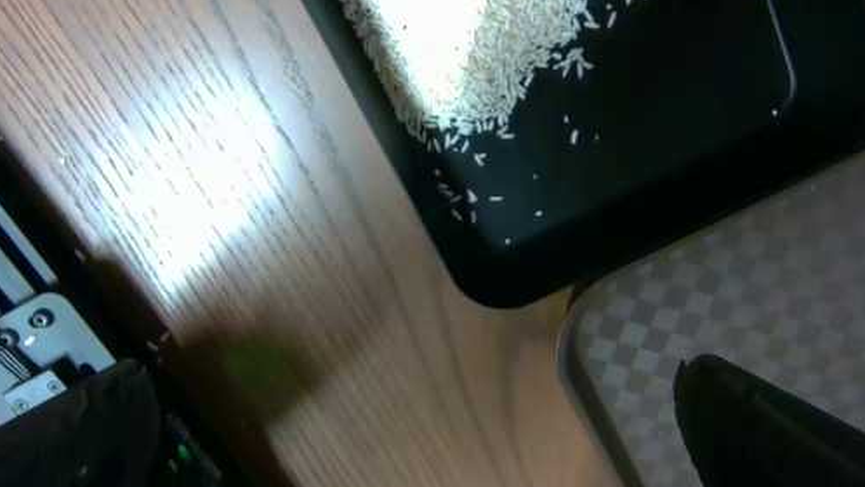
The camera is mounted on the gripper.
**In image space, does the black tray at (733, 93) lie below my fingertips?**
No.

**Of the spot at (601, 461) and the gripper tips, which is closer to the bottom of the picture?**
The spot at (601, 461) is closer to the bottom edge than the gripper tips.

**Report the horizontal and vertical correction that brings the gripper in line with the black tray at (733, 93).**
Move 14.5 cm to the right and 0.0 cm up.

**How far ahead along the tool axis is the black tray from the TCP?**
Something like 17.5 cm.

